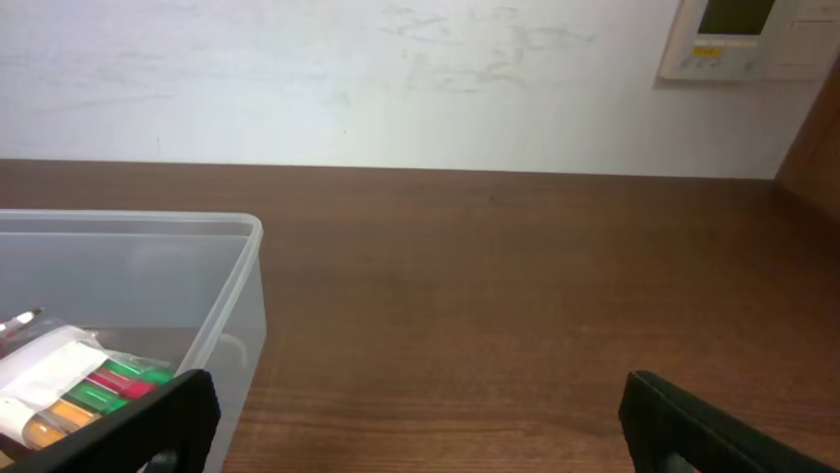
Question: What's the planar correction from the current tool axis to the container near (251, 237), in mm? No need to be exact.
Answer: 107 left, then 43 down

